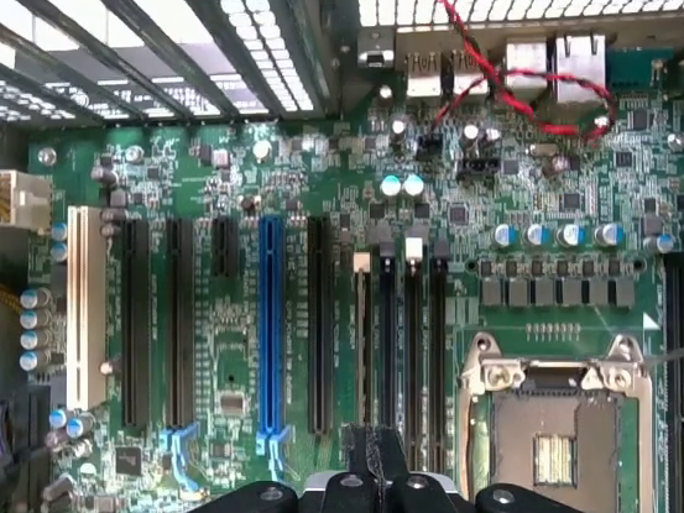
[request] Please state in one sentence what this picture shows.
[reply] The picture shows a green computer motherboard inside a metal case, viewed from above, with a dark gripper at the bottom edge.
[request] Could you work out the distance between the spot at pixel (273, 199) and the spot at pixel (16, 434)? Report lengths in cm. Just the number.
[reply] 14.6
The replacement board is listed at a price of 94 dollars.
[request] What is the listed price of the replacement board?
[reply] 94 dollars
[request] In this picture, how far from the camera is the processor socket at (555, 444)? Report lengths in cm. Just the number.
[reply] 19.8
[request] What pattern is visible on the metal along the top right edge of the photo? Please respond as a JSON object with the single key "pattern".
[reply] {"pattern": "grid of small openings"}
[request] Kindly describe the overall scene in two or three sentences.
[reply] A green circuit board fills most of the view, with a row of long vertical slots in black, blue and off-white on the left and centre. A square socket in a metal frame sits at the lower right, and a red and black wire loops across the upper right. The dark jaws of a gripper reach in from the bottom edge.
